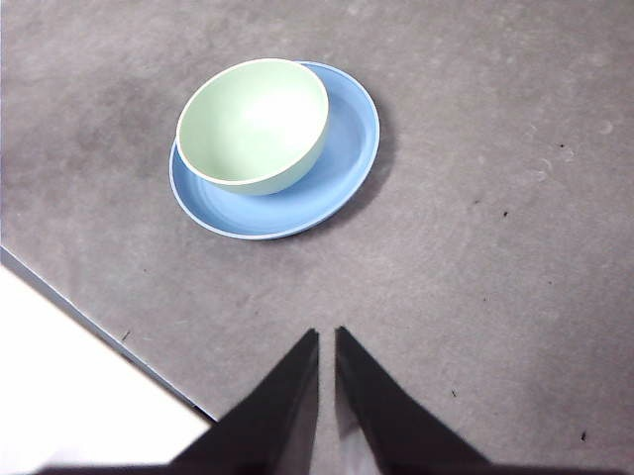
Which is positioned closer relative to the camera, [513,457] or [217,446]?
[217,446]

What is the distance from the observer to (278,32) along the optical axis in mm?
519

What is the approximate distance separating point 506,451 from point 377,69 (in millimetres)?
361

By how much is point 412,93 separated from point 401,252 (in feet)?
0.566

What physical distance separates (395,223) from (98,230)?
28.6 centimetres

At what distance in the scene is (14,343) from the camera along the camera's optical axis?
0.395 meters

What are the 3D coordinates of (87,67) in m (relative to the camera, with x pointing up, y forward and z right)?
(0.209, 0.555, -0.293)

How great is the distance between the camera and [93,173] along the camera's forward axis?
47.1cm

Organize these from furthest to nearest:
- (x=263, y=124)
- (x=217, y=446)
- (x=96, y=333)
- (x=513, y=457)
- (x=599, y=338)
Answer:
1. (x=263, y=124)
2. (x=96, y=333)
3. (x=599, y=338)
4. (x=513, y=457)
5. (x=217, y=446)

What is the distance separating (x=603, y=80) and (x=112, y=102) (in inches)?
20.00

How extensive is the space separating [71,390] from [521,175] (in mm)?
410

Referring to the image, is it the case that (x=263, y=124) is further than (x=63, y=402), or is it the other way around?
(x=263, y=124)

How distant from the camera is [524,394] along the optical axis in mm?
302

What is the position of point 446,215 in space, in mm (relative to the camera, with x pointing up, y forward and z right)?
(17, 371, 101)

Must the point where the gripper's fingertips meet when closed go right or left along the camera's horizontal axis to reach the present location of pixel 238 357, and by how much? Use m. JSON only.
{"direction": "left", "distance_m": 0.069}

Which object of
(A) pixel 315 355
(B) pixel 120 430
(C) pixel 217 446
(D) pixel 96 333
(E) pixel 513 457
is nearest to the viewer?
(C) pixel 217 446

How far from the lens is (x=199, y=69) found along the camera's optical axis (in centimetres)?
51.4

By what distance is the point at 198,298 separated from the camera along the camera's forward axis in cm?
38.1

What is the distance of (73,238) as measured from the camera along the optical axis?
43.7 cm

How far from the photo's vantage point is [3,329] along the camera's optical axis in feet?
1.327

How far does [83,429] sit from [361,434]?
349 mm

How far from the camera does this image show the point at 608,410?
0.947ft

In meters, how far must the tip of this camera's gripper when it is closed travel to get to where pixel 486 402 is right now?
0.226

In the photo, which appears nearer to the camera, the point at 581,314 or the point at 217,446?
the point at 217,446

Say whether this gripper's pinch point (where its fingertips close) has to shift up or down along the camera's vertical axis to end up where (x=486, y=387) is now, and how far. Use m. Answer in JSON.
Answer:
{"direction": "down", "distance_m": 0.074}

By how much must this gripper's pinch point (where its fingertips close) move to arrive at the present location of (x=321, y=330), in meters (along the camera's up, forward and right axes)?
(-0.044, 0.223, -0.004)

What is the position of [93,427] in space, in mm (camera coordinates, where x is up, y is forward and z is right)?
(-149, 347, -179)
